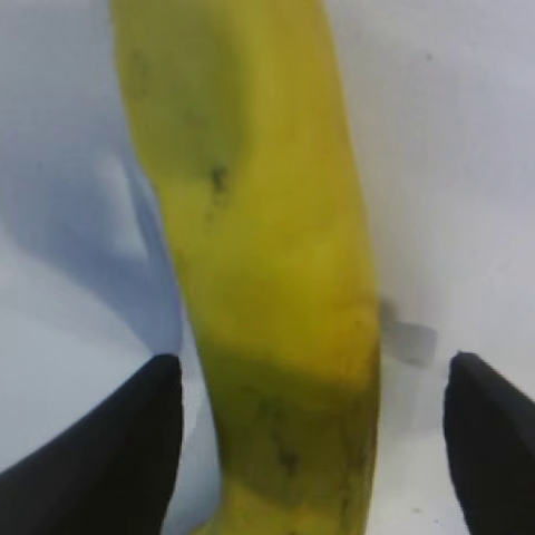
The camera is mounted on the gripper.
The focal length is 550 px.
The camera sees the banana at (260, 223) at a depth of 0.082 metres.
Centering the claw on the banana at (260, 223) means moving it 0.009 metres to the left and 0.050 metres up.
